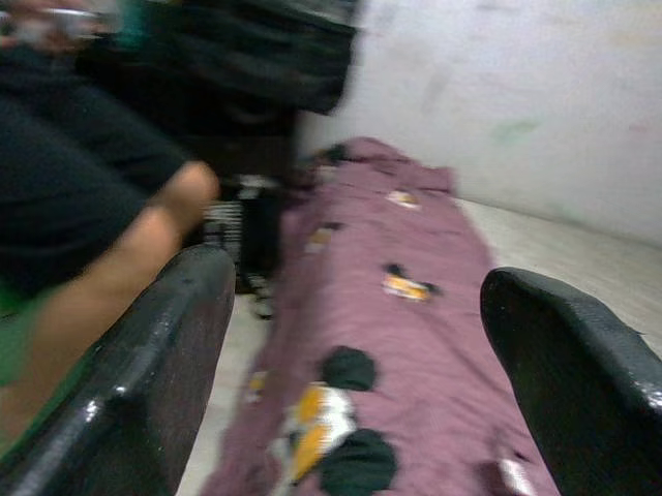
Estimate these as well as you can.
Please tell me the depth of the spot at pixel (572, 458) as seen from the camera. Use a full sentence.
The spot at pixel (572, 458) has a depth from the camera of 6.9 centimetres.

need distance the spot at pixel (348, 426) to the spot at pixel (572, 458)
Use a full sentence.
The actual distance between the spot at pixel (348, 426) and the spot at pixel (572, 458) is close to 47.7 centimetres.

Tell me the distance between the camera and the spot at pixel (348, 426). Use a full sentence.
The photo places the spot at pixel (348, 426) at a depth of 50.9 centimetres.

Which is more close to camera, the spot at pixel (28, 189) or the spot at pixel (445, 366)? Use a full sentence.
Between the spot at pixel (28, 189) and the spot at pixel (445, 366), the one closer to the camera is the spot at pixel (28, 189).

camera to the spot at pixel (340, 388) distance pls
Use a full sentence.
The camera depth at the spot at pixel (340, 388) is 56.8 centimetres.

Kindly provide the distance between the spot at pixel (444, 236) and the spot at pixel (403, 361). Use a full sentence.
The estimated distance from the spot at pixel (403, 361) to the spot at pixel (444, 236) is 51.5 centimetres.

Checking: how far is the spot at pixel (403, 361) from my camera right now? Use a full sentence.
Looking through the camera, the spot at pixel (403, 361) is about 62.7 centimetres away.

